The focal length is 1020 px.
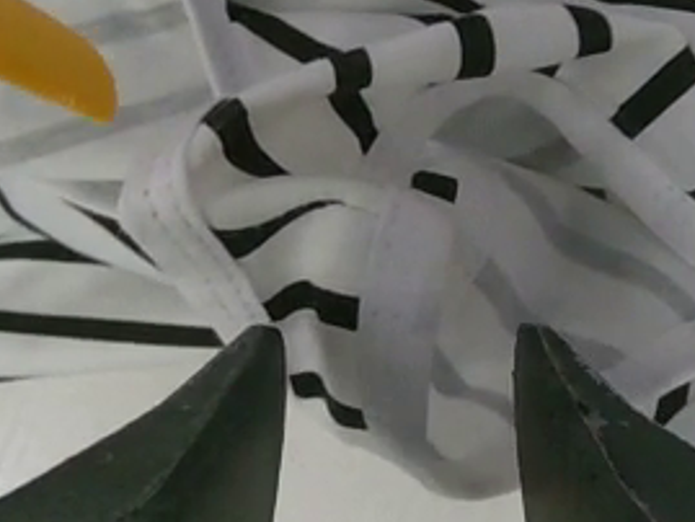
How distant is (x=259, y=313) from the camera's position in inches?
6.06

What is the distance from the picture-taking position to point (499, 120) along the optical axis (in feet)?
0.61

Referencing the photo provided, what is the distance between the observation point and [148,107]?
196 mm

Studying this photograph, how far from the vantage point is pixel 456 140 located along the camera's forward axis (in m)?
0.18

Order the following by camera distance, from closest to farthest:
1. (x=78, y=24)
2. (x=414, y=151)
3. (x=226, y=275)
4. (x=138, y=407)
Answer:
(x=226, y=275)
(x=414, y=151)
(x=78, y=24)
(x=138, y=407)

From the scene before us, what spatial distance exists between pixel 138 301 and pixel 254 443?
13.7 centimetres

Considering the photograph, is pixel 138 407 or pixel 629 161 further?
pixel 138 407

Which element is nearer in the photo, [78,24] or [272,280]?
[272,280]

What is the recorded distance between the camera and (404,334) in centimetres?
14.1

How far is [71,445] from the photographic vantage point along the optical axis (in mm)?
284

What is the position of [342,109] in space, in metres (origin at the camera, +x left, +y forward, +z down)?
(0.001, 0.143, -0.021)

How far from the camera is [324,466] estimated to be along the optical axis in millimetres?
264

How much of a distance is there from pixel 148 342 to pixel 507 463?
0.11 metres

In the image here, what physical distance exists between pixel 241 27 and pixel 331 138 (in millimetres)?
58

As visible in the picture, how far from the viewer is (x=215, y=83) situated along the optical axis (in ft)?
0.59

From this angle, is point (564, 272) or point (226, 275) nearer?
point (226, 275)

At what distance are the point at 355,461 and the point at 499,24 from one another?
0.485 feet

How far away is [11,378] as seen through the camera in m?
0.27

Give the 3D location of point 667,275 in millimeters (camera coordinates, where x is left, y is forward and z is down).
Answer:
(-57, 177, 2)

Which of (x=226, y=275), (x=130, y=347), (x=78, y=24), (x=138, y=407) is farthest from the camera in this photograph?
(x=138, y=407)

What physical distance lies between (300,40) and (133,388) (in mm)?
122

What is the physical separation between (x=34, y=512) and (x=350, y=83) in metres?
0.08

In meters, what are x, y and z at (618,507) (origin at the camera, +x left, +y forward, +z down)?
(-0.023, 0.084, 0.020)
